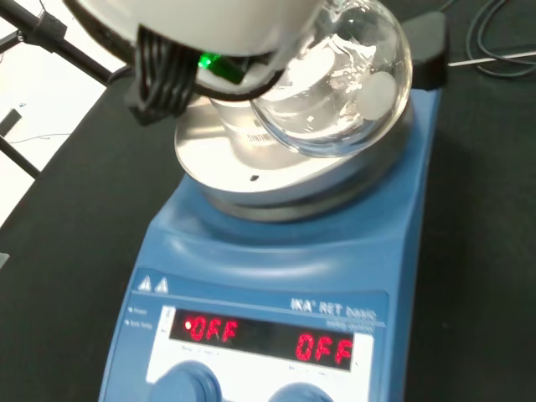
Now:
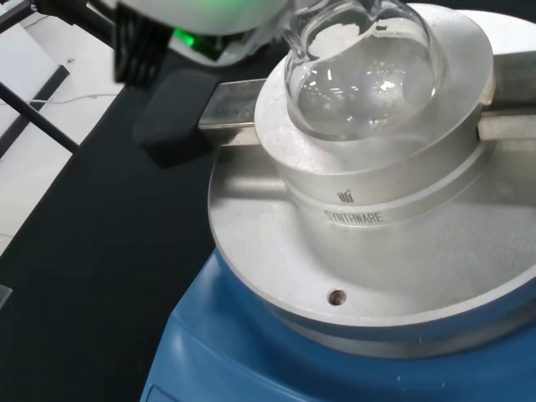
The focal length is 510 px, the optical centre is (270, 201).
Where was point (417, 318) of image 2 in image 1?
[296, 179]
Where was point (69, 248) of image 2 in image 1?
[57, 219]
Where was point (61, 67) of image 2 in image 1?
[13, 111]
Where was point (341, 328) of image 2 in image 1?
[256, 194]
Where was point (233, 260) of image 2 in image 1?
[192, 170]
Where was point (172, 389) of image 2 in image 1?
[153, 263]
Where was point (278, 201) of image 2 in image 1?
[219, 137]
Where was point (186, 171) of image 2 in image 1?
[151, 157]
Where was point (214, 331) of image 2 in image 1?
[180, 226]
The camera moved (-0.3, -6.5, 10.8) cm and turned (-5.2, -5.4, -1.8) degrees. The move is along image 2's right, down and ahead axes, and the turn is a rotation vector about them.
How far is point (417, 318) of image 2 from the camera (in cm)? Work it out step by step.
In image 1: (296, 179)
Lens distortion: small
Without the rotation = (296, 179) rotated by (5.2, 5.4, 1.8) degrees = (346, 133)
Parallax in y = 133 − 318 = -185 px
Pixels from centre = 133 − 201 = -68 px
Depth = (focal length × move down − pixels from centre × move ahead) ÷ parallax = (510 × (-6.5) − (-68) × 10.8) ÷ (-185) = (-3315 − (-734.4)) ÷ (-185) = -2580.6 ÷ (-185) = 13.9 cm
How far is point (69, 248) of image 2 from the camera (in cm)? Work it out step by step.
In image 1: (57, 219)
Lens distortion: small
Without the rotation = (57, 219) rotated by (5.2, 5.4, 1.8) degrees = (111, 167)
Parallax in y = 167 − 248 = -81 px
Pixels from centre = 167 − 201 = -34 px
Depth = (focal length × move down − pixels from centre × move ahead) ÷ parallax = (510 × (-6.5) − (-34) × 10.8) ÷ (-81) = (-3315 − (-367.2)) ÷ (-81) = -2947.8 ÷ (-81) = 36.4 cm
